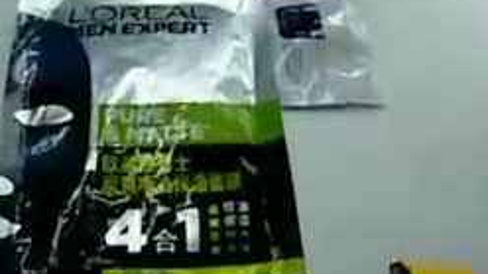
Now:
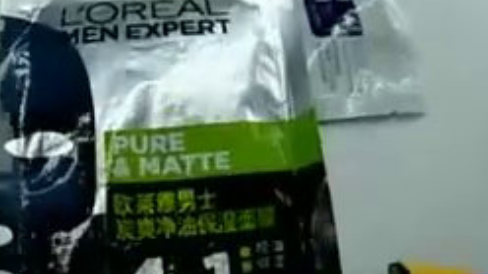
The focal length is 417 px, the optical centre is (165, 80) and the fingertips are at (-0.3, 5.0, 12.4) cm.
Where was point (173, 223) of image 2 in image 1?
[152, 182]
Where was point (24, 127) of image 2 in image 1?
[31, 100]
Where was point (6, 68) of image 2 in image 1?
[19, 54]
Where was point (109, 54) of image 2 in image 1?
[107, 45]
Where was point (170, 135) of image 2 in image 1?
[154, 109]
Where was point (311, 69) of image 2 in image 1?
[278, 65]
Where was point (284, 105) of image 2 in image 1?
[252, 92]
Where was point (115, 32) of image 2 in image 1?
[113, 28]
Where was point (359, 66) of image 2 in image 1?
[320, 64]
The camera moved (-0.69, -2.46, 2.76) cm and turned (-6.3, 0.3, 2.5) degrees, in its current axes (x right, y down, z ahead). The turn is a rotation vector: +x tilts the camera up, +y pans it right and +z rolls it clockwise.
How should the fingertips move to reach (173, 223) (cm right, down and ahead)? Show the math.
Same point in image 1: (152, 182)
Lens distortion: small
With the camera's turn undone = (152, 182) rotated by (6.3, -0.3, -2.5) degrees = (153, 135)
Shift in y = 135 - 223 = -88 px
Pixels from centre = 135 - 80 = 55 px
Depth = (focal length × move down - pixels from centre × move ahead) / shift = (417 × (-2.46) - 55 × 2.76) / (-88) = (-1025.82 - 151.8) / (-88) = -1177.62 / (-88) = 13.4 cm
Right of the camera ≈ 0.3 cm
Down from the camera ≈ 4.8 cm
From the fingertips = (right, down, depth) - fingertips = (0.3, 4.8, 13.4) - (-0.3, 5.0, 12.4) = (0.6, -0.2, 1.0) cm
Is that point where the fingertips would close? maybe
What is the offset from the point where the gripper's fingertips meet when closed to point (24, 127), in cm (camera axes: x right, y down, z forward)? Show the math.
Same point in image 1: (31, 100)
Lens distortion: small
With the camera's turn undone = (31, 100) rotated by (6.3, -0.3, -2.5) degrees = (29, 60)
Shift in y = 60 - 127 = -67 px
Pixels from centre = 60 - 80 = -20 px
Depth = (focal length × move down - pixels from centre × move ahead) / shift = (417 × (-2.46) - (-20) × 2.76) / (-67) = (-1025.82 - (-55.2)) / (-67) = -970.62 / (-67) = 14.5 cm
Right of the camera ≈ -5.2 cm
Down from the camera ≈ 1.7 cm
From the fingertips = (right, down, depth) - fingertips = (-5.2, 1.7, 14.5) - (-0.3, 5.0, 12.4) = (-4.9, -3.3, 2.1) cm
Is that point where the fingertips would close? no
